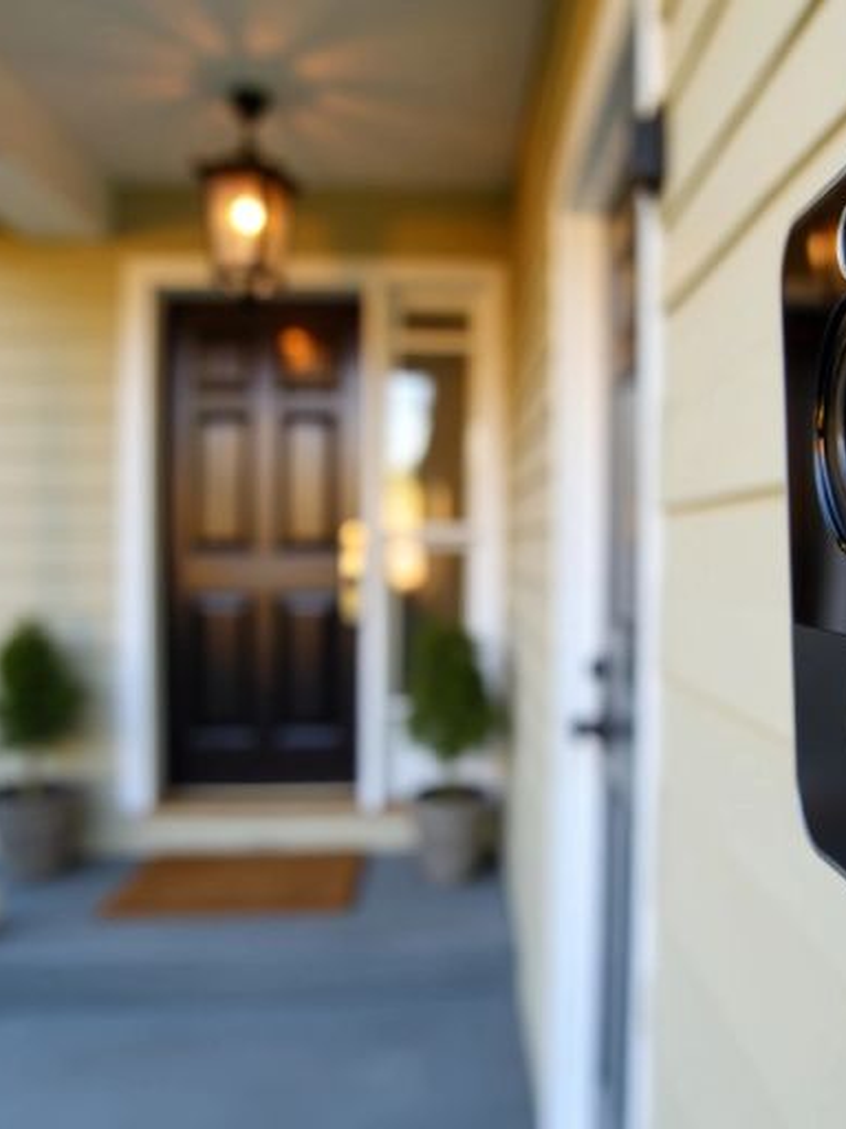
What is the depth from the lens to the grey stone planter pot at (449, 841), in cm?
358.0
